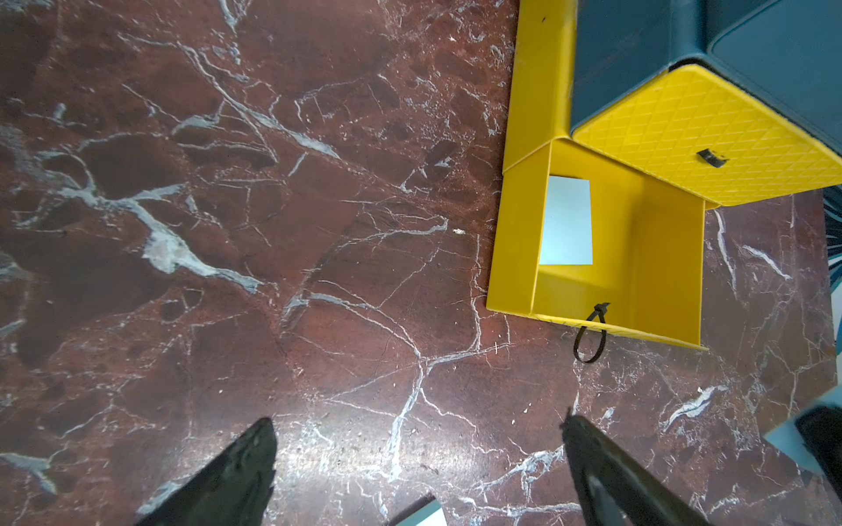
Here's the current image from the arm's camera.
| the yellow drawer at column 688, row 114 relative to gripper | Right 15.1 cm / up 8.3 cm / forward 12.0 cm |
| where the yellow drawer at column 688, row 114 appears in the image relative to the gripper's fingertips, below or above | Above |
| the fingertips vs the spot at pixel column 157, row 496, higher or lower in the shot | Higher |
